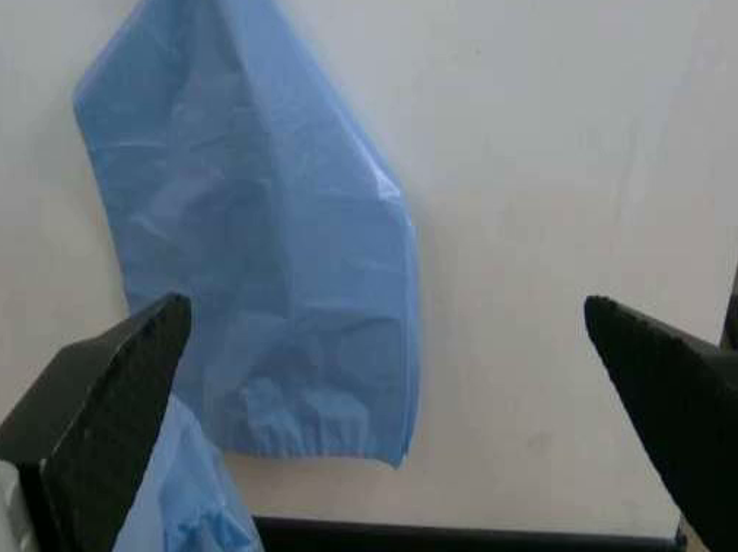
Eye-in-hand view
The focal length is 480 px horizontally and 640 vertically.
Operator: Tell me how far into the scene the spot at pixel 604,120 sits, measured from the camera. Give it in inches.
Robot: 18.3 in.
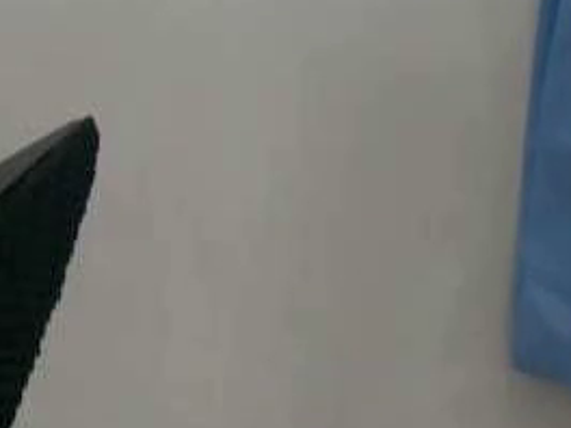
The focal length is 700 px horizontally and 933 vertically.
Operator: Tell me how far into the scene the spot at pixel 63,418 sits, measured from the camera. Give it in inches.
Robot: 26.2 in.
